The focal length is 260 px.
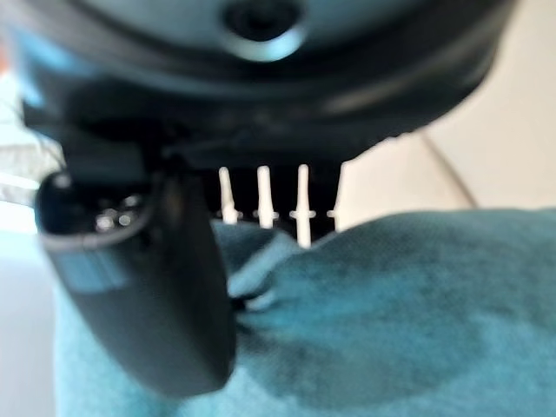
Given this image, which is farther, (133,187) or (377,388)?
(377,388)

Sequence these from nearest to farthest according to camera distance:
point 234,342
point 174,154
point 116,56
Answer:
point 116,56 < point 174,154 < point 234,342

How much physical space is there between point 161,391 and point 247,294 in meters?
0.042

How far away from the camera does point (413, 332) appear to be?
3.99 inches

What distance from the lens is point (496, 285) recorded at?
0.101m

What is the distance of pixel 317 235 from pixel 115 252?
94 millimetres

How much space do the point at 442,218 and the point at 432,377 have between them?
0.208ft

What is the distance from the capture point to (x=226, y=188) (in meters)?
0.123

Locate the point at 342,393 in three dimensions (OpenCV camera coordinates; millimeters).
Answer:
(25, 67, 100)

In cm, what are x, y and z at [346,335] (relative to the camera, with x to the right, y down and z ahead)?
(2.8, 4.8, 10.6)

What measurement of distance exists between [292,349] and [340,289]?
3.1cm

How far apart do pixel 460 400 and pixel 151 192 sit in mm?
128

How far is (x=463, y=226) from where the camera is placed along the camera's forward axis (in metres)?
0.111

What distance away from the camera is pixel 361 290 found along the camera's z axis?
10.6cm

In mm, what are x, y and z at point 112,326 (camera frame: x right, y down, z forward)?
(-44, 29, 70)

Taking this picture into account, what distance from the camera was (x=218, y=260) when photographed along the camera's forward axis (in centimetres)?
8.6

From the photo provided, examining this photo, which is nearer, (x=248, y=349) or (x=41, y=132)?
(x=41, y=132)

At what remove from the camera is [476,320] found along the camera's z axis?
9.9 centimetres

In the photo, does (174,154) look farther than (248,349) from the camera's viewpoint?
No

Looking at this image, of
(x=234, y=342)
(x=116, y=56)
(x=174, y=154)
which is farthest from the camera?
(x=234, y=342)

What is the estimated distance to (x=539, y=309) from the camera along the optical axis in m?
0.096

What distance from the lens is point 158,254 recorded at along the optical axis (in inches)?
2.55

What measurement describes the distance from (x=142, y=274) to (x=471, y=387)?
0.394 ft
